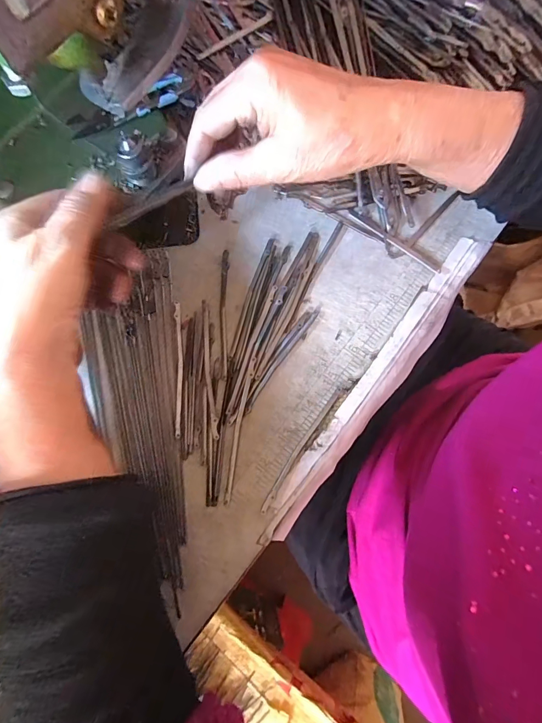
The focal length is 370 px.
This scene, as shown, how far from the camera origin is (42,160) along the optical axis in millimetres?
273

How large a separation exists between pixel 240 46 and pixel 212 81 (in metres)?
0.038

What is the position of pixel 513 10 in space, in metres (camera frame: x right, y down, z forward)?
(0.190, -0.274, 0.298)

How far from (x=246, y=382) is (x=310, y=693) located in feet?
1.176

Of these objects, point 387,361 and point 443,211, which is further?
point 443,211

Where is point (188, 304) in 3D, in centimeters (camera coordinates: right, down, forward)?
(-6.0, -4.1, 27.2)

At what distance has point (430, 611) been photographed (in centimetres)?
19.9

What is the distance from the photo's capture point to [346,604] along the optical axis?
0.362 meters

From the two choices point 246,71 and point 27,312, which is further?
point 246,71

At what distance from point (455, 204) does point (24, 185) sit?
319 millimetres

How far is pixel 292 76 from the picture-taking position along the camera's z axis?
0.622 ft

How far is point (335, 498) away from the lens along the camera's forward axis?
1.257 feet

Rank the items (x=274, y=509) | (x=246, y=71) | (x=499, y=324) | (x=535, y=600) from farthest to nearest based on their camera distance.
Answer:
(x=499, y=324), (x=274, y=509), (x=246, y=71), (x=535, y=600)

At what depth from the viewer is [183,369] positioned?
0.844 feet

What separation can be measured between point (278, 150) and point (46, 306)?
0.146m

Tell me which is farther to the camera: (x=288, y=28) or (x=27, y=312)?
(x=288, y=28)

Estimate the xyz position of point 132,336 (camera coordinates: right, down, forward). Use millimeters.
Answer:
(-99, -18, 269)

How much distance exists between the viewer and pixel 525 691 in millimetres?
131

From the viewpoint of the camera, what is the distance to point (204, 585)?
0.231 m

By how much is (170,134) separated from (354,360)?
20.2 centimetres

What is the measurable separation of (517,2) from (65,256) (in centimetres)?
39.0

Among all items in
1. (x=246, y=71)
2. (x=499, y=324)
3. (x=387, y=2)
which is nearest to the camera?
(x=246, y=71)

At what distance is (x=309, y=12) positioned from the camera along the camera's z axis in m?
0.298
